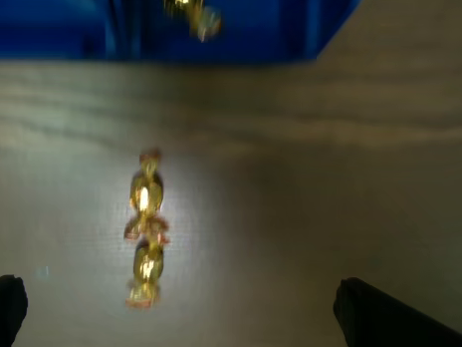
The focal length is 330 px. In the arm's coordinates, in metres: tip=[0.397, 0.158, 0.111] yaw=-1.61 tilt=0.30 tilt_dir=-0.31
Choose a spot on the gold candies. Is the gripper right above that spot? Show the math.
Gold candies: pixel (146, 226)
Where the gripper would land: (175, 183)
Offset right in the picture ≈ -0.019 m
Offset up in the picture ≈ -0.031 m
Picture right, in the arm's axes = (cos(yaw), sin(yaw)) = (cos(-1.61), sin(-1.61)) = (-0.039, -0.999)
Picture up, in the arm's axes = (-sin(yaw), cos(yaw)) = (0.999, -0.039)
Move = offset right × picture right + offset up × picture up = -0.019 × (-0.039, -0.999) + (-0.031) × (0.999, -0.039) = (-0.030, 0.020) m
New position = tip + move = (0.397, 0.158) + (-0.030, 0.020) = (0.367, 0.178) m
Distance to move = √((-0.030)² + 0.020²) = 0.036 m
Lined up (within 0.02 m)? 0.036 ≥ 0.02, so no
